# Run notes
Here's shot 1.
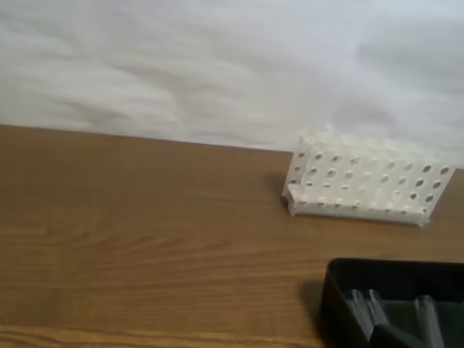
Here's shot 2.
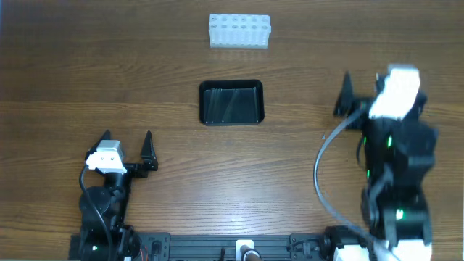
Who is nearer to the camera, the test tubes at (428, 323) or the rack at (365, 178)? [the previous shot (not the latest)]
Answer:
test tubes
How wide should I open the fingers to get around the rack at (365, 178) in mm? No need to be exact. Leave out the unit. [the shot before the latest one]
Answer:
98
